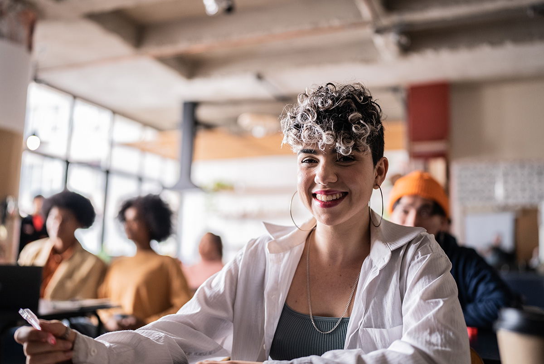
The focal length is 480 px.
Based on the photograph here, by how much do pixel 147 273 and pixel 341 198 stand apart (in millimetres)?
2237

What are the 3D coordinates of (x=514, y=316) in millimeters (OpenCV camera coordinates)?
(413, 228, 813)

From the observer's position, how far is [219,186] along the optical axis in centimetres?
1055

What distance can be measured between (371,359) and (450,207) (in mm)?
6654

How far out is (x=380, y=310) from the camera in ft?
4.66

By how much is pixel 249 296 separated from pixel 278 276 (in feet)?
0.40

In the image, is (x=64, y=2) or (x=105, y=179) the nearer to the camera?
(x=64, y=2)

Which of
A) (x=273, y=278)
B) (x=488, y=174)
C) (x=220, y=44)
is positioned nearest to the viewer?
(x=273, y=278)

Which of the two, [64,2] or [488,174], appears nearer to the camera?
[64,2]

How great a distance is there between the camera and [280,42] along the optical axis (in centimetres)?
685

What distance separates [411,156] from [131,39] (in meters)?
4.43

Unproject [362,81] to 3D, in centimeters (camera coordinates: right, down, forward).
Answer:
(33, -37, 175)

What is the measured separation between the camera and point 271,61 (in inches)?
284

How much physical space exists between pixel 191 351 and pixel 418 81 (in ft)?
22.3

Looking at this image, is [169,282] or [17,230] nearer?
[169,282]

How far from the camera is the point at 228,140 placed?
11484 mm

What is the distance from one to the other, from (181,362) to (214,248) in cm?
381

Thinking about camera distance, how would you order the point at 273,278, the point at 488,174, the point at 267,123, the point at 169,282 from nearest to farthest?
the point at 273,278, the point at 169,282, the point at 488,174, the point at 267,123

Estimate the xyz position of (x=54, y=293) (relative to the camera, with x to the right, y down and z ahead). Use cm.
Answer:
(-161, 82, 352)

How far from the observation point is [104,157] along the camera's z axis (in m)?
9.29

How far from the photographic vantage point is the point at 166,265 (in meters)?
3.44

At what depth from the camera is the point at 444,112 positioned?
740 cm

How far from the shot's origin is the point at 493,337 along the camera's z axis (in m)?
2.08
